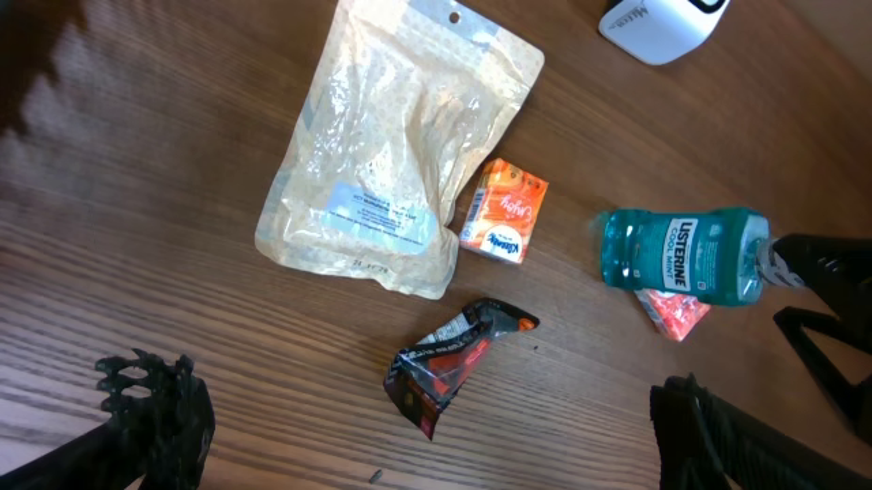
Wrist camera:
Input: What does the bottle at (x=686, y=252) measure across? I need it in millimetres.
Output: roughly 63 millimetres
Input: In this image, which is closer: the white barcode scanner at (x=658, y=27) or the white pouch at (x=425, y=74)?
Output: the white pouch
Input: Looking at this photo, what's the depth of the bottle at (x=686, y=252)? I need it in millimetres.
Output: roughly 345 millimetres
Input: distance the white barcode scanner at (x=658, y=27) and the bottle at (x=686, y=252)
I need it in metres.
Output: roughly 0.202 metres
